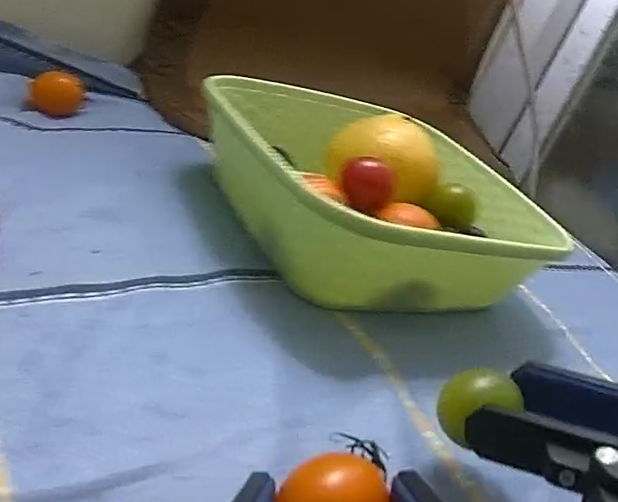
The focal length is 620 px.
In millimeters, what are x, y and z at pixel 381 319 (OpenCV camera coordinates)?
(33, 31, 278)

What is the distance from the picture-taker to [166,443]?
0.17 meters

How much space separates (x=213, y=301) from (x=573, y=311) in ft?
0.81

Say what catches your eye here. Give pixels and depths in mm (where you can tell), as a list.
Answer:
- light green basket [461, 260]: 263 mm
- yellow fruit [387, 151]
- blue cloth [129, 372]: 195 mm
- small orange tomato [56, 94]: 356 mm

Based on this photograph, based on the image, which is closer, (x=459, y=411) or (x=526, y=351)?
(x=459, y=411)

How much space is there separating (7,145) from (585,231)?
603 millimetres

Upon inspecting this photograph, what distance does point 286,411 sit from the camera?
8.09 inches

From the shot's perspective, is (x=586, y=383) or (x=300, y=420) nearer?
(x=586, y=383)

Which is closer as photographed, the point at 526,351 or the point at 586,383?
the point at 586,383

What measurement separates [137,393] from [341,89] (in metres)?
0.43

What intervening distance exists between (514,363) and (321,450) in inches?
5.36

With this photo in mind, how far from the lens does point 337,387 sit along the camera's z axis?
22.6 centimetres

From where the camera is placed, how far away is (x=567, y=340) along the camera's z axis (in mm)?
337

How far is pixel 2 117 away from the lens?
0.32m

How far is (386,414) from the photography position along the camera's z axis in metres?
0.22

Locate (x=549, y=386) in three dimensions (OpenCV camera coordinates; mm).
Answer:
(79, 43, 190)

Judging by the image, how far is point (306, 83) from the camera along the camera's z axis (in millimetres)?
543

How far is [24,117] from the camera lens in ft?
1.10
